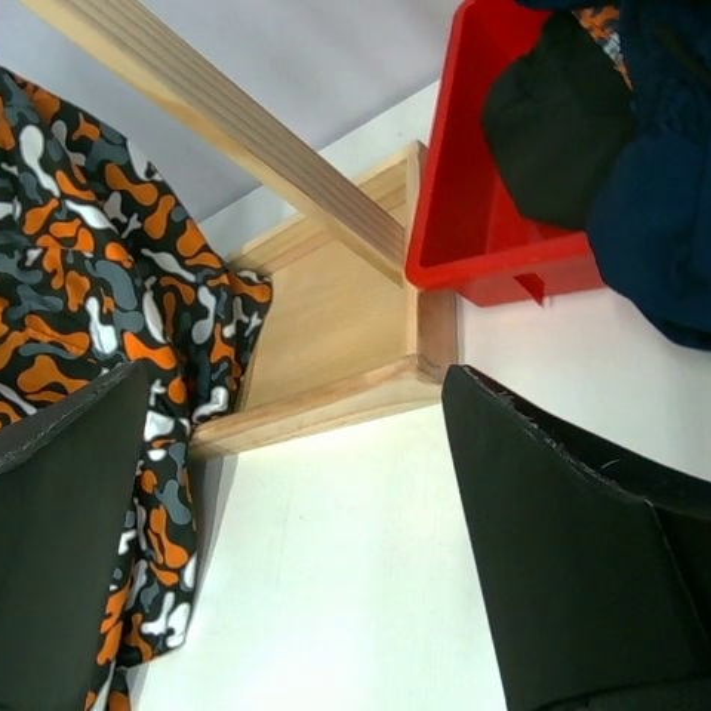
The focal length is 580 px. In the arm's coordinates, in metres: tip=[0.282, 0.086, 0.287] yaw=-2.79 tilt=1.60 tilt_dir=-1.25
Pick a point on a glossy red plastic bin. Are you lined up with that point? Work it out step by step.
Glossy red plastic bin: pixel (473, 218)
Where the gripper would land if lowered vertically: (666, 640)
Error right in the picture ≈ 0.001 m
Error up in the picture ≈ 0.301 m
Picture right, in the arm's axes = (cos(yaw), sin(yaw)) = (cos(-2.79), sin(-2.79)) = (-0.939, -0.344)
Picture up, in the arm's axes = (-sin(yaw), cos(yaw)) = (0.344, -0.939)
Move = error right * picture right + error up * picture up = 0.001 * (-0.939, -0.344) + 0.301 * (0.344, -0.939) = (0.103, -0.283) m
Goal = tip + move = (0.282, 0.086) + (0.103, -0.283) = (0.385, -0.197) m
Distance to move = sqrt(0.103^2 + (-0.283)^2) = 0.301 m
Lined up (within 0.02 m)? 0.301 >= 0.02, so no
